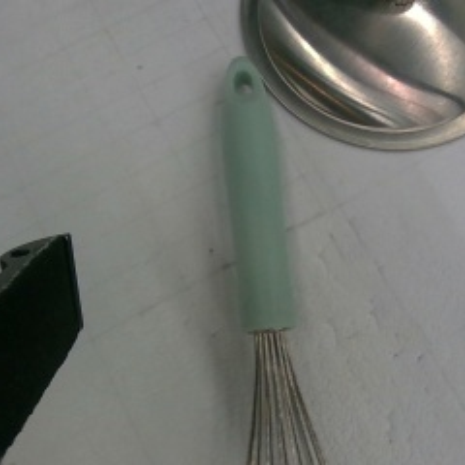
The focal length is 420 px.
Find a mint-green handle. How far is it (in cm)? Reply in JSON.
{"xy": [250, 146], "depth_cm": 17.8}
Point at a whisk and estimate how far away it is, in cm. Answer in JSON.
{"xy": [281, 436], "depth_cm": 17.5}
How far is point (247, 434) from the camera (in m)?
0.18
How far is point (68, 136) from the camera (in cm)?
20.3
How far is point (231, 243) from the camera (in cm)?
19.2
